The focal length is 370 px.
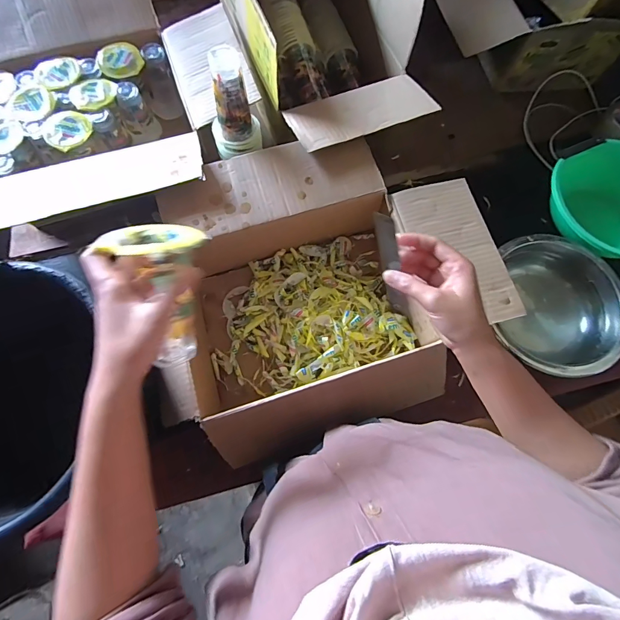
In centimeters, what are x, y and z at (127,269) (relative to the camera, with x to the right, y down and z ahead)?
(-15.0, -3.4, 30.5)

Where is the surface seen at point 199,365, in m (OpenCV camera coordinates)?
(-0.171, 0.083, 0.584)

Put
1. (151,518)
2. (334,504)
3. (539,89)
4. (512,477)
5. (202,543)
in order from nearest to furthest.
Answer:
(512,477), (334,504), (151,518), (539,89), (202,543)

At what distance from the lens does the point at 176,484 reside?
57.0cm

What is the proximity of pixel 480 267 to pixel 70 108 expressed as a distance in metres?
0.700

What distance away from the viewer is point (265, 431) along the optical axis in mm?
532

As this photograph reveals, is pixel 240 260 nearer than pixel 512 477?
No

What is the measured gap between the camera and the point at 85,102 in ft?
1.951

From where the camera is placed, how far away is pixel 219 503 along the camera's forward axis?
1.209 metres

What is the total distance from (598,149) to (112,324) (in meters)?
0.822

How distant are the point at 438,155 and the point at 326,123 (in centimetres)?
30.1

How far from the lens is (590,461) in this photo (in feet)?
1.057

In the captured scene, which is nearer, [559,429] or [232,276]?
[559,429]

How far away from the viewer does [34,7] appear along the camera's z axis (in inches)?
23.95

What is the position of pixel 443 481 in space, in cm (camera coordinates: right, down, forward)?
(9.4, 11.9, 26.9)

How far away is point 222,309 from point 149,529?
0.365 m

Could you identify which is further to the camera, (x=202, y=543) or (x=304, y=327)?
(x=202, y=543)

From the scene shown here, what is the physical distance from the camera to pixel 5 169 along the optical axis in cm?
57.4

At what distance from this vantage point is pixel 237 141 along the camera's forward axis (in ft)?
1.835

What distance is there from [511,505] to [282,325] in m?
0.416

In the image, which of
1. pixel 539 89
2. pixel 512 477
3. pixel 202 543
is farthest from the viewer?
pixel 202 543

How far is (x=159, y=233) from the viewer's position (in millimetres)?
306

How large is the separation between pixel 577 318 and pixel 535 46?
0.511 metres
